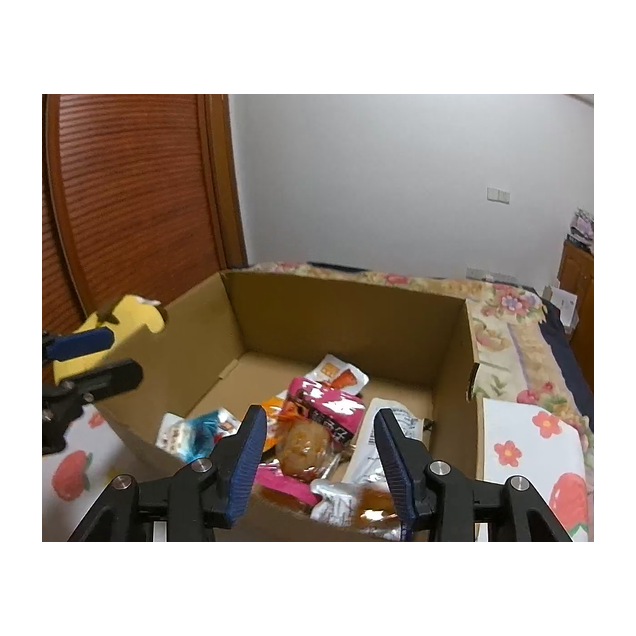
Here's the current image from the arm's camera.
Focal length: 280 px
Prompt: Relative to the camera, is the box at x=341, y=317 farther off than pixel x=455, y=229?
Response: No

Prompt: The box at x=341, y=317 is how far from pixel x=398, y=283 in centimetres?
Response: About 94 centimeters apart.

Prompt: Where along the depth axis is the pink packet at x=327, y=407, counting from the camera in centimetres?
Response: About 24 centimeters from the camera.

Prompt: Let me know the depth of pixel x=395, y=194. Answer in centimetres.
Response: It's about 175 centimeters away.

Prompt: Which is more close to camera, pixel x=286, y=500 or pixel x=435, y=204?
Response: The closer one is pixel x=286, y=500.

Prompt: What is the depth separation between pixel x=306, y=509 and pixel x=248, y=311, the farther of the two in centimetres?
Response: Around 19 centimeters, I think.

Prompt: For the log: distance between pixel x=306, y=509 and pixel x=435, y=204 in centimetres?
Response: Around 195 centimeters, point to point.

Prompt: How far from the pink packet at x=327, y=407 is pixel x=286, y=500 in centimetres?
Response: About 9 centimeters apart.

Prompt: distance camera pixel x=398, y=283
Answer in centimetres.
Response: I'd estimate 119 centimeters.

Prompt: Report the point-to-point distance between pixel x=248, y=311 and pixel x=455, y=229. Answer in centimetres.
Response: About 181 centimeters, straight-line.

